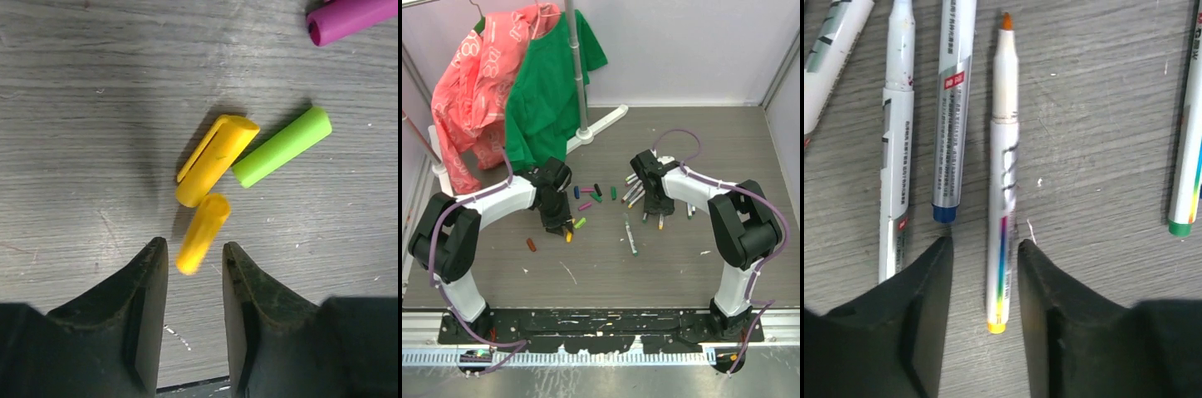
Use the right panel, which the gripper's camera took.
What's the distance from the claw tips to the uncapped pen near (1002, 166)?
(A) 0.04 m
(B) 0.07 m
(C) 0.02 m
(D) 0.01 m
A
